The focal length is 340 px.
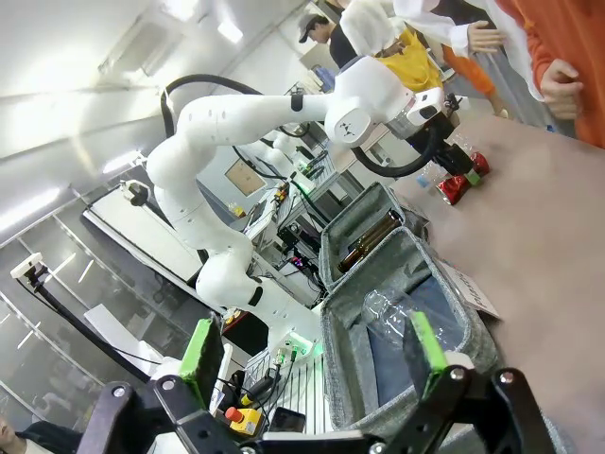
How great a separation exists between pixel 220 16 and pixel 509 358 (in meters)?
4.071

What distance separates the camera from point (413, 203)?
0.829 metres

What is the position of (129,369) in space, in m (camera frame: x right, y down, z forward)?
(-0.343, 0.266, 0.580)

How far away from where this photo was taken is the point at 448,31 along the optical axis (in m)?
0.818

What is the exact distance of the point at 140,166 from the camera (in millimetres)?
4590

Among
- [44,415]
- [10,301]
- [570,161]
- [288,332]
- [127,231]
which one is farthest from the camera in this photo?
[127,231]

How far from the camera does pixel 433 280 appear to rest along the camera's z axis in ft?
1.849

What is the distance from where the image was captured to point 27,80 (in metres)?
1.586

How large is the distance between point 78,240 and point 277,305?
3.573m

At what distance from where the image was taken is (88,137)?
3.125 m

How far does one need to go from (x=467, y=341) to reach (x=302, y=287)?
2.370 meters

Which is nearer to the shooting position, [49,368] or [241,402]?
[241,402]

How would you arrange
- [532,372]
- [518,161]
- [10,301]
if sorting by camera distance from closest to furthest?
[532,372], [518,161], [10,301]

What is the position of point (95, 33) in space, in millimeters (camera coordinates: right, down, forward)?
(-1480, -1423, 1820)

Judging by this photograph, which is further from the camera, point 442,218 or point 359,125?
point 442,218

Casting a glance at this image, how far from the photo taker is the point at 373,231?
2.587 ft

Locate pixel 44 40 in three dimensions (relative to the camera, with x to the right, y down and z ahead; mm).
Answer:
(-1610, -1207, 1443)

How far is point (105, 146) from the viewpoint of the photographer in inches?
141.27

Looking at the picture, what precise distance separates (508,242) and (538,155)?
8.58 inches

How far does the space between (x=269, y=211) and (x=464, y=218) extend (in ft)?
6.694

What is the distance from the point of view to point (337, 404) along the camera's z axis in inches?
16.90

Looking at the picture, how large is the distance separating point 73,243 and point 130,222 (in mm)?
803

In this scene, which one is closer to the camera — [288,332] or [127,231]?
[288,332]
